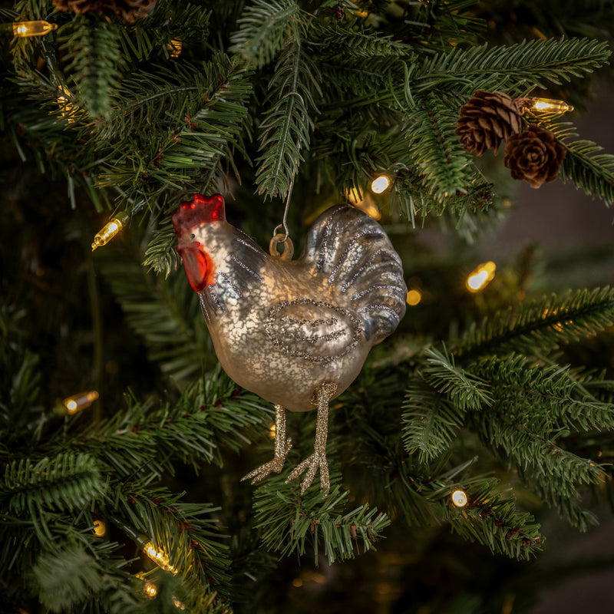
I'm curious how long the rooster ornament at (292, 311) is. About 13.5 cm, I think.
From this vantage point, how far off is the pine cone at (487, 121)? About 29.6 cm.
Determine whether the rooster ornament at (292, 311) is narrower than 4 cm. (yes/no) no
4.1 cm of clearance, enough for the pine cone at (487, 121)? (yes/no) yes
